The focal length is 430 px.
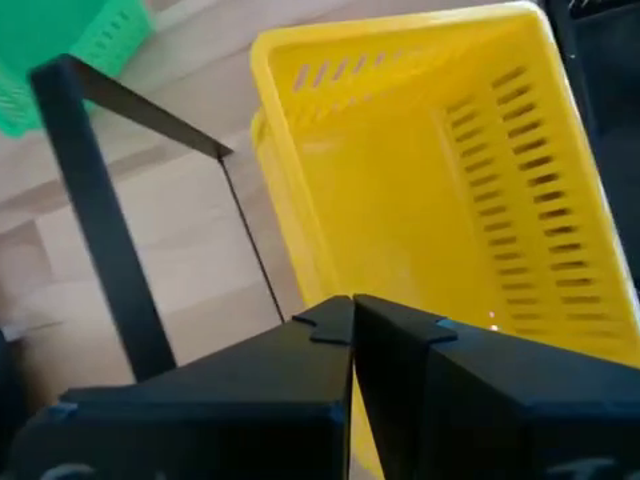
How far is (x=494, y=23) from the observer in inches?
5.84

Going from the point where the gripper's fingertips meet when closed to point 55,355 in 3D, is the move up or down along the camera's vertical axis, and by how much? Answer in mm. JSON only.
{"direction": "down", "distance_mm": 60}

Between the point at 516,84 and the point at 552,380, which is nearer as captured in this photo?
the point at 552,380

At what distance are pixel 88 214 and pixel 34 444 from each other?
7.4 cm

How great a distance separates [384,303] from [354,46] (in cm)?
8.1

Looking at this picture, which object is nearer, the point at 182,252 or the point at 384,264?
the point at 384,264

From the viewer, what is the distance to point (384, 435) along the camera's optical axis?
7.3 cm

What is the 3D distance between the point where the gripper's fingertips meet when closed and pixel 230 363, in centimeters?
5.5

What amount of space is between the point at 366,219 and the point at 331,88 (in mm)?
70

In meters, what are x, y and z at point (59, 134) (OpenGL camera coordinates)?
(-0.059, 0.024, -0.096)

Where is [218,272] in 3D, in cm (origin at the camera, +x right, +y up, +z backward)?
(-6.6, -2.1, -27.5)

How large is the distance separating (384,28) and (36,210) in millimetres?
271

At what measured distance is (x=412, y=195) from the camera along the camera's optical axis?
212mm

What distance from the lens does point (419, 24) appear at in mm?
134

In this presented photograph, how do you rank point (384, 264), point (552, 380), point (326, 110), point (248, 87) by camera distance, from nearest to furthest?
point (552, 380)
point (326, 110)
point (384, 264)
point (248, 87)

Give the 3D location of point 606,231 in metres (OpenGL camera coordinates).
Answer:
(0.103, 0.003, -0.157)

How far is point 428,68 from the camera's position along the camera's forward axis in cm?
17.0

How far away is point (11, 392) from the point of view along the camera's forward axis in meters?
0.276

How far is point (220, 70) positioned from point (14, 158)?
0.159m

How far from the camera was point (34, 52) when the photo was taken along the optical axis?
28.1cm

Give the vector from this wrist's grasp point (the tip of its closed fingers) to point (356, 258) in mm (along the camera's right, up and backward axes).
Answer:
(11, 11, -98)

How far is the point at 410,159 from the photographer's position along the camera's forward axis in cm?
21.0

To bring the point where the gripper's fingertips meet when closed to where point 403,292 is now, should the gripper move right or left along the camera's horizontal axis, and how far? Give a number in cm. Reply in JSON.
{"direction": "right", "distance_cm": 3.4}

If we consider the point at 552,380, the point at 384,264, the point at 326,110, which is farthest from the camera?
the point at 384,264

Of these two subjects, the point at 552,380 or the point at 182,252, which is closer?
the point at 552,380

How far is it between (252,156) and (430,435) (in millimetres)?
236

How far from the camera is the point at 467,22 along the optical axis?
0.463 feet
